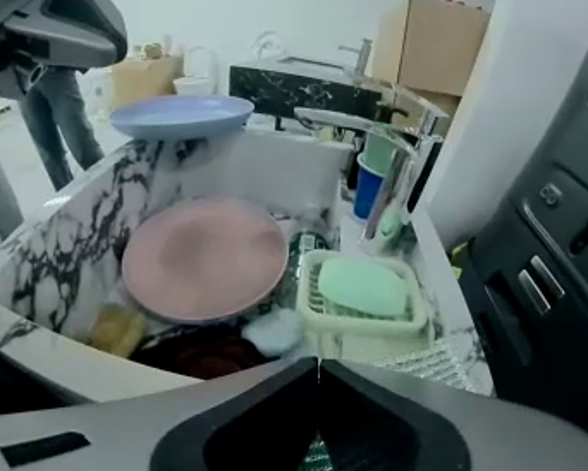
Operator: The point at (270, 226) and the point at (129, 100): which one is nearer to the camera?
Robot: the point at (270, 226)
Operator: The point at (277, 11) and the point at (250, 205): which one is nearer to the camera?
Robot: the point at (250, 205)
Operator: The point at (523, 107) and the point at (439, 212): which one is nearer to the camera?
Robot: the point at (523, 107)
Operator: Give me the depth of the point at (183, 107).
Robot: approximately 48.0 centimetres
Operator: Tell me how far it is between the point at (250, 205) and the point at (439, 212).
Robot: approximately 62.0 centimetres
